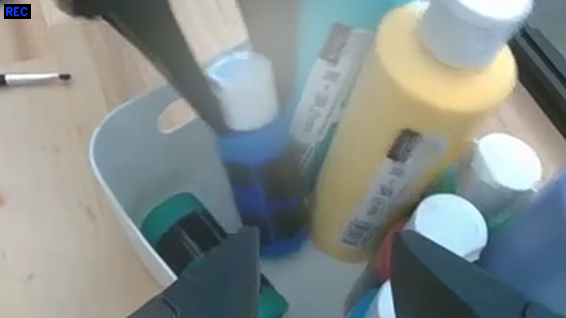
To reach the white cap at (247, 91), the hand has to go left.
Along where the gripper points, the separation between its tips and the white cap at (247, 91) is 12.3 cm.
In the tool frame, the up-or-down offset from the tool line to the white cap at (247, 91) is 1.6 cm up.
